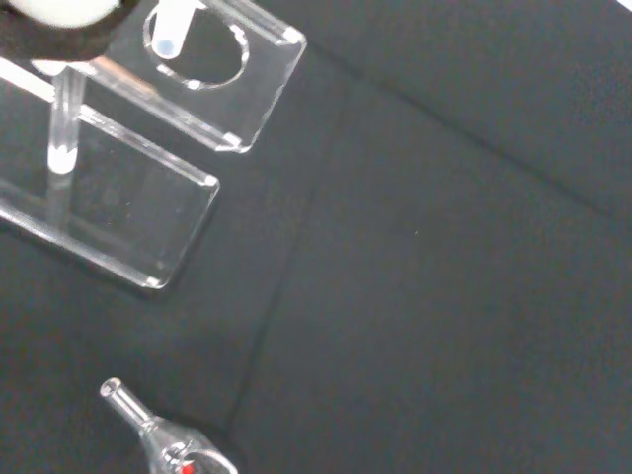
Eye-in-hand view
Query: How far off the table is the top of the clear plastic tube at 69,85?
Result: 11.1 cm
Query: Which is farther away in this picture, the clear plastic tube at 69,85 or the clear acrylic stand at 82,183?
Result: The clear acrylic stand
